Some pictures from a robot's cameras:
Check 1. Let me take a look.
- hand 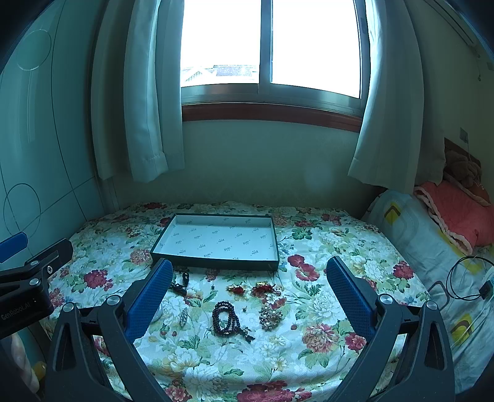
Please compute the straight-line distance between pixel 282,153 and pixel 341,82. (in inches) 20.2 inches
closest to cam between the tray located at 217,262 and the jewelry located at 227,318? The jewelry
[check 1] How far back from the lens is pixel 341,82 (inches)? 27.7 inches
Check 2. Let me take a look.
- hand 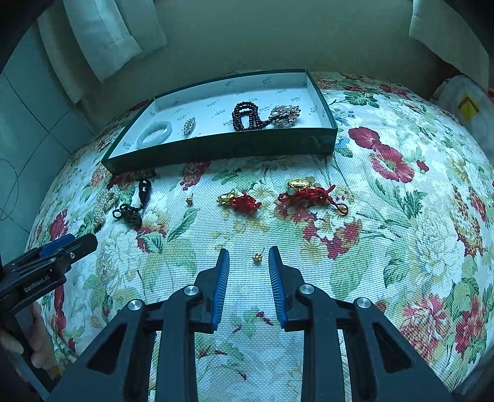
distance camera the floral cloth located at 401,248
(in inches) 4.8 inches
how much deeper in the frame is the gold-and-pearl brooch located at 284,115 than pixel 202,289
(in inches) 5.8 inches
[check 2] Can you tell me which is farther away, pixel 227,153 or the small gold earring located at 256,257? Pixel 227,153
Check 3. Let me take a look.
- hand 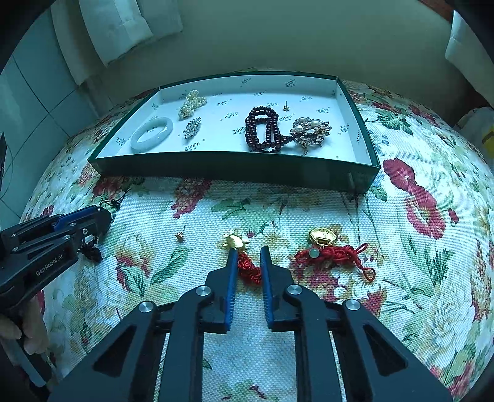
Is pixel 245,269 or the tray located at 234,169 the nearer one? Pixel 245,269
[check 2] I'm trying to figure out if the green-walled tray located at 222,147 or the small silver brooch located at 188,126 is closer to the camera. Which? The green-walled tray
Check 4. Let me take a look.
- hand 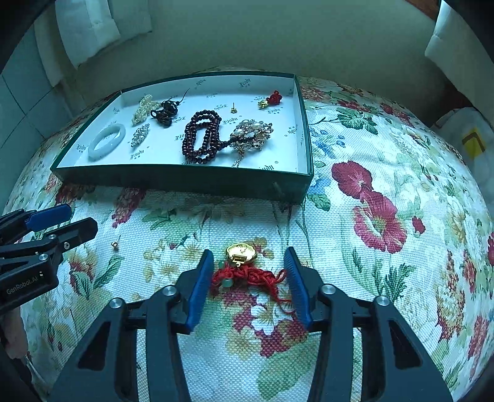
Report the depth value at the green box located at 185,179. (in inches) 5.5 inches
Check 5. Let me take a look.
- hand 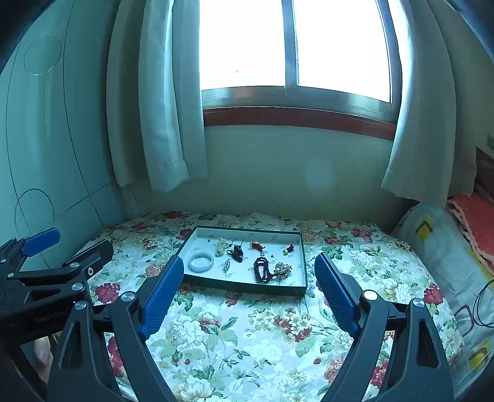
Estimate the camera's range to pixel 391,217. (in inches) 28.7 inches
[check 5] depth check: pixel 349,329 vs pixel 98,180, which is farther Pixel 98,180
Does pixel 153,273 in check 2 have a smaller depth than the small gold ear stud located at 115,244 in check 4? No
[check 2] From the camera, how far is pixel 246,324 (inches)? 4.7 inches
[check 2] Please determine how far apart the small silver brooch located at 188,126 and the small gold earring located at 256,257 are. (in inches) 8.8 inches
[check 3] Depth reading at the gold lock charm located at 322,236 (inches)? 4.9 inches
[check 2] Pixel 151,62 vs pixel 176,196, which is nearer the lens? Pixel 176,196
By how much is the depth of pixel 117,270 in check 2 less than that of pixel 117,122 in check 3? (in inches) 6.2 inches
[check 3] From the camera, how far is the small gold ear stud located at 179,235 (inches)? 5.5 inches
